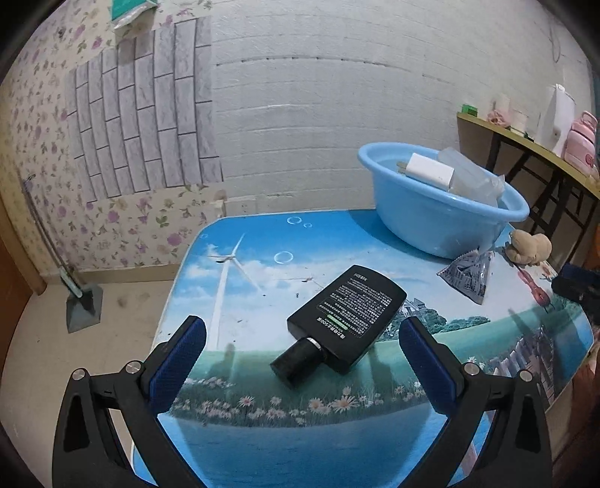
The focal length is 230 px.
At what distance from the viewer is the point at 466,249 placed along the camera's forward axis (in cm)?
21.2

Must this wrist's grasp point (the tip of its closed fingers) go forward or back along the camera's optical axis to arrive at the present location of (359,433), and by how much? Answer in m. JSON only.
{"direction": "back", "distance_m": 0.020}

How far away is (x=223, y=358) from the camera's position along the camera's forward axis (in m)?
0.157

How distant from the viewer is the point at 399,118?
0.649 m

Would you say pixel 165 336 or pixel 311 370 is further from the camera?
pixel 165 336

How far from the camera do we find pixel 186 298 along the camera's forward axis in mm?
205

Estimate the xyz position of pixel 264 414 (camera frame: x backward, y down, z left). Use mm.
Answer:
(-124, 109, 25)

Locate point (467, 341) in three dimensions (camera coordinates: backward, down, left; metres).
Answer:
(-0.155, 0.081, -0.148)

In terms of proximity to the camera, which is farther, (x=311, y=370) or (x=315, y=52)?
(x=315, y=52)

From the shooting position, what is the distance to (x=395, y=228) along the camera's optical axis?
0.263 meters

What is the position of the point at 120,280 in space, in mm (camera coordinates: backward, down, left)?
(-904, 152, 924)

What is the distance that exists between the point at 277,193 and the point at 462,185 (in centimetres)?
65.8

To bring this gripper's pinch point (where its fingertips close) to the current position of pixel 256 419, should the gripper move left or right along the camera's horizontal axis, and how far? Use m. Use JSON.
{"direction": "left", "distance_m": 0.030}

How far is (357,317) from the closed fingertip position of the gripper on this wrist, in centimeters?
5.4

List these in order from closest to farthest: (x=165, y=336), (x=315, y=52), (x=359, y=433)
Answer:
1. (x=359, y=433)
2. (x=165, y=336)
3. (x=315, y=52)

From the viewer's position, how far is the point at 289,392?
0.452 ft

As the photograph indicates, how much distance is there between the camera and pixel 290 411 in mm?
126

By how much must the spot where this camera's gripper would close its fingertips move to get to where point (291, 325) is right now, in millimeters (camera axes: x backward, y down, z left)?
(-32, 20, 7)

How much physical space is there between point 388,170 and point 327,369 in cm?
19.0

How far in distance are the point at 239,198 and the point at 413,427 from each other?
0.790 m

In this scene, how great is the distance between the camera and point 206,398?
0.130m

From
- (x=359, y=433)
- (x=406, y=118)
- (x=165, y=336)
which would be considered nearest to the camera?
(x=359, y=433)

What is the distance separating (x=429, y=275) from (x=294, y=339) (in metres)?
0.162

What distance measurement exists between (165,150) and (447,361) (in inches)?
32.97

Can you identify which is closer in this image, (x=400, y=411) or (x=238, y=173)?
(x=400, y=411)

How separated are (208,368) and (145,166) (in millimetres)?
779

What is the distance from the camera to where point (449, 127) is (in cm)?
66.6
